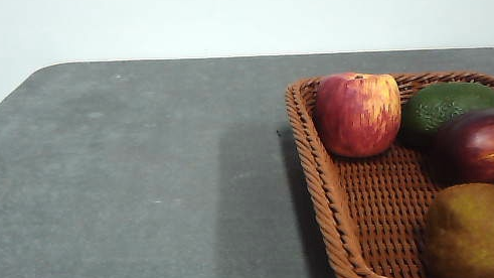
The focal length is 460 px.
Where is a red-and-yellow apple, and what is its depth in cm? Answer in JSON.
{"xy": [358, 111], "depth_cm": 36.1}
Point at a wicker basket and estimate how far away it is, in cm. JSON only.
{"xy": [371, 201], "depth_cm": 34.5}
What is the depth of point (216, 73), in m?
0.655
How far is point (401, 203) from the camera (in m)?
0.341
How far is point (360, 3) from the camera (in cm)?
66.0
